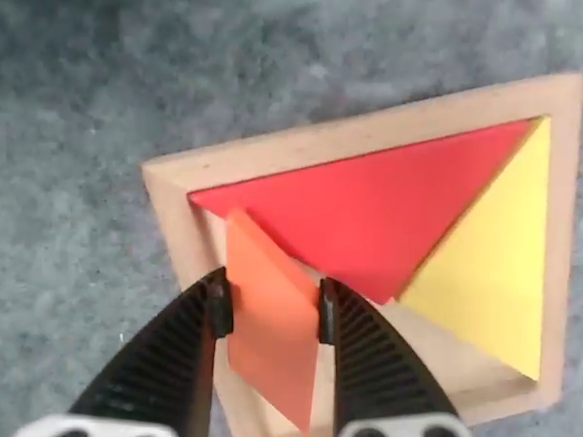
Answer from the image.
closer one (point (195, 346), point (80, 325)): Point (195, 346)
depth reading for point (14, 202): 121 mm
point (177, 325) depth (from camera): 102 mm
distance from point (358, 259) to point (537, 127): 63 mm
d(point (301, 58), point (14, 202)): 89 mm
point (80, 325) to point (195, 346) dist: 62 mm
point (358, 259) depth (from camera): 135 mm
